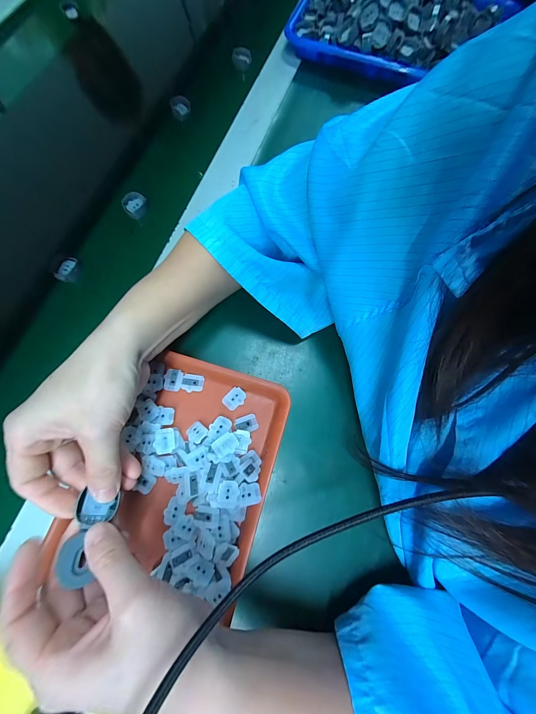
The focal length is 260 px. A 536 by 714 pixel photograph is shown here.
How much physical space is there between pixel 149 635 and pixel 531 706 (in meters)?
0.212

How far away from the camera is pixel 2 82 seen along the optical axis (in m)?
0.805

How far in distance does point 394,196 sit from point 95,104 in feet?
4.442

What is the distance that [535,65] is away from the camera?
0.117 m

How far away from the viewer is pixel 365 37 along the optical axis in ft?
1.211

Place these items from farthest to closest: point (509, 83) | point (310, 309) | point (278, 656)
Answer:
point (310, 309) → point (278, 656) → point (509, 83)

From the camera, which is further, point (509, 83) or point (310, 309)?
point (310, 309)

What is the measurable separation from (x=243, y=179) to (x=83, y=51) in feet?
3.758

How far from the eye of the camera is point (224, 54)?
34.27 inches

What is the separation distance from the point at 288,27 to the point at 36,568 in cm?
67.0

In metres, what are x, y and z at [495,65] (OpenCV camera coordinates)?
(0.110, -0.141, 0.129)

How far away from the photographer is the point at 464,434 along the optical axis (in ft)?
0.568

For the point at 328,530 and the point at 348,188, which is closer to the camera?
the point at 328,530

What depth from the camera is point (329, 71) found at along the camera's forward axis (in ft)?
1.302

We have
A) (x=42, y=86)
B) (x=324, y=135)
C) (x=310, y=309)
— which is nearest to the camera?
(x=324, y=135)

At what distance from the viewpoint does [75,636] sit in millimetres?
135

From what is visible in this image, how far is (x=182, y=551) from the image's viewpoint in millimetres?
209

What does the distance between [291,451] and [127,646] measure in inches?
6.52

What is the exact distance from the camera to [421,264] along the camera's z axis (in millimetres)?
166

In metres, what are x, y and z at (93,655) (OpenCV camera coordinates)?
(-0.086, 0.148, 0.127)

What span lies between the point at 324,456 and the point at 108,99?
1.451 metres

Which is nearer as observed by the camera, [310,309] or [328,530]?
[328,530]

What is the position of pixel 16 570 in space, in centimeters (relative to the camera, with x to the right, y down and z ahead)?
(-14.4, 12.2, 14.7)
